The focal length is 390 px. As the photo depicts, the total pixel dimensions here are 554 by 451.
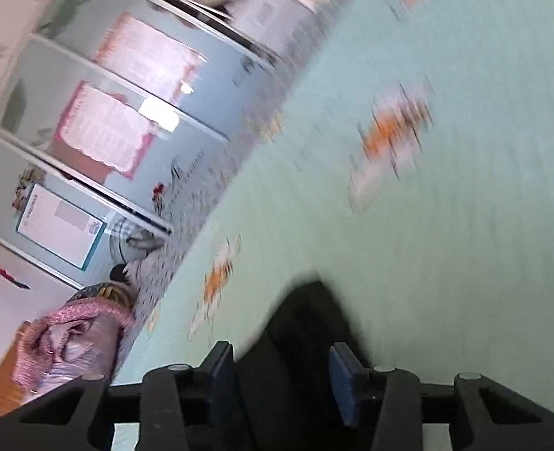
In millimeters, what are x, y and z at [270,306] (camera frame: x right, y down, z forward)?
(-6, 74, 358)

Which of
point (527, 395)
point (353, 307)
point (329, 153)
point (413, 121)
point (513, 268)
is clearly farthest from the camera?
point (329, 153)

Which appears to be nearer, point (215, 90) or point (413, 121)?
point (413, 121)

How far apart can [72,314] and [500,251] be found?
153.0 cm

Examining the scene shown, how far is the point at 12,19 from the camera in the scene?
1.861 meters

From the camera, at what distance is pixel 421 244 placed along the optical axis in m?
0.212

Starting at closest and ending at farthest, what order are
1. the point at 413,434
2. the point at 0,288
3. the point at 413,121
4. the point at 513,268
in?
the point at 413,434 < the point at 513,268 < the point at 413,121 < the point at 0,288

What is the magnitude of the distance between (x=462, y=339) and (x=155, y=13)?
250.6cm

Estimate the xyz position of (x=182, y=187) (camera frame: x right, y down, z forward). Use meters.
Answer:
(-0.603, -0.247, 2.463)

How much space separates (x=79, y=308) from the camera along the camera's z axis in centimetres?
137.6

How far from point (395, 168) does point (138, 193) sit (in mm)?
2363

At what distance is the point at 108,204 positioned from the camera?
2412 millimetres

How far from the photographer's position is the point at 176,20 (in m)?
2.127

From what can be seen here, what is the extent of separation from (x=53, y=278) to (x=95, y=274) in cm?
31.4

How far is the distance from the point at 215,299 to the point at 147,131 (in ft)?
6.649

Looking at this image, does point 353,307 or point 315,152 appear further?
point 315,152

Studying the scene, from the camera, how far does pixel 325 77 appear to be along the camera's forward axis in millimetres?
640

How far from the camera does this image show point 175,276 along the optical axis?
101.0cm

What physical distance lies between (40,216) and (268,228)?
2.455 m

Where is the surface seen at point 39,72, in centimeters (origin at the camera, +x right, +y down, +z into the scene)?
(-151.0, -101.1, 204.8)

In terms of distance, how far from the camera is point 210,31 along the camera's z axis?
7.161 feet

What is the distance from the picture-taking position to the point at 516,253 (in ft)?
0.481
